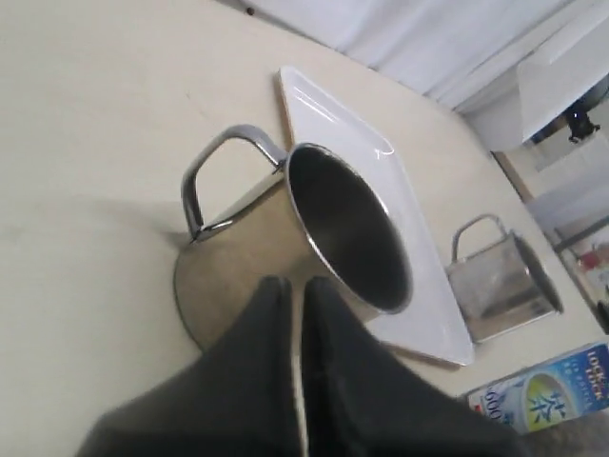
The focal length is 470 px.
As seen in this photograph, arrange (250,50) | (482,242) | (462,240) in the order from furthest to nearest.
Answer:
(482,242) → (462,240) → (250,50)

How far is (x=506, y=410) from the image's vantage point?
1.050 ft

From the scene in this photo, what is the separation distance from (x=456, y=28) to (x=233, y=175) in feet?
1.863

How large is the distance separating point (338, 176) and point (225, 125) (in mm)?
124

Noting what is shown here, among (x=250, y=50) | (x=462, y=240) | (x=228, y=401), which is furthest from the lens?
(x=462, y=240)

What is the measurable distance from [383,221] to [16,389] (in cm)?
16.6

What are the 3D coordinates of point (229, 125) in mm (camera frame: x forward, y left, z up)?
(327, 50, 57)

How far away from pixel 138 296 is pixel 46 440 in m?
0.063

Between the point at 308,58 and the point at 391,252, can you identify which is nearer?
the point at 391,252

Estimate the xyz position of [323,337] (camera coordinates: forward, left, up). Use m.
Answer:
(0.085, -0.004, -0.024)

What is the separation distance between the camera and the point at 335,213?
235 millimetres

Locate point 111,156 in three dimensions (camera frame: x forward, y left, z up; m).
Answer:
(0.231, 0.093, 0.025)

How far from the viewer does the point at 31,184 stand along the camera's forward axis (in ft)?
0.626

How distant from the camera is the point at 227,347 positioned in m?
0.081

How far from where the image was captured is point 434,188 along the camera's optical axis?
61.6cm

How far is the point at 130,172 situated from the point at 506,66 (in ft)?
2.947

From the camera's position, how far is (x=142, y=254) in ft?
0.698

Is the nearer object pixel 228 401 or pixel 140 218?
pixel 228 401

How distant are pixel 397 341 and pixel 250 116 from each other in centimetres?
19.5

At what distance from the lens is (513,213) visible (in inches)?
36.65

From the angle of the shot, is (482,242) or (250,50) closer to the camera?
(250,50)

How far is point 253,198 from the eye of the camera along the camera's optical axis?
193 mm

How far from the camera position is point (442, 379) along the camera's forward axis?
1.170ft
